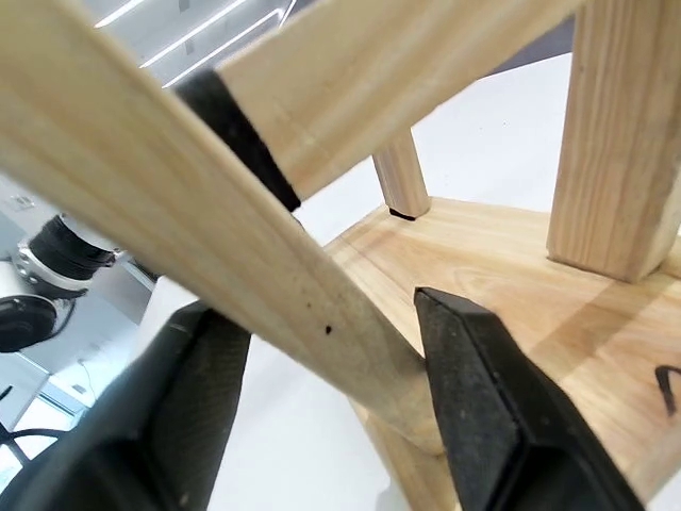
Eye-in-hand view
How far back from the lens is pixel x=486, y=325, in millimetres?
67mm
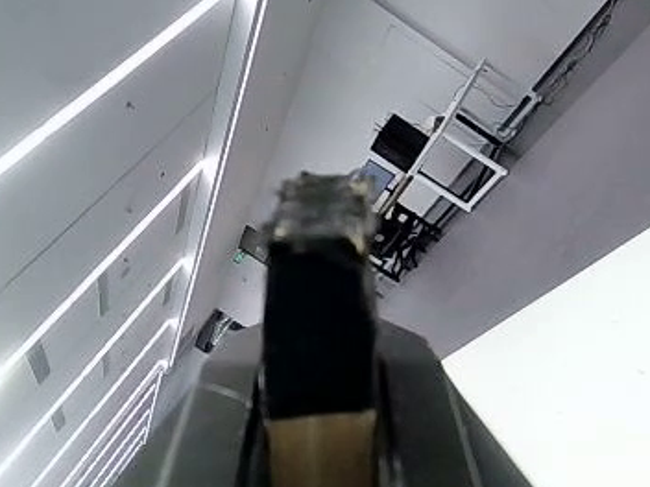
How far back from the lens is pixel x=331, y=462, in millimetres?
68mm
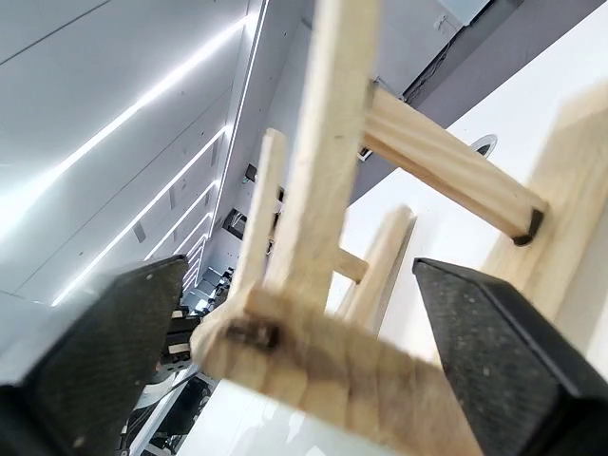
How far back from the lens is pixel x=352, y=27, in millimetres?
120mm
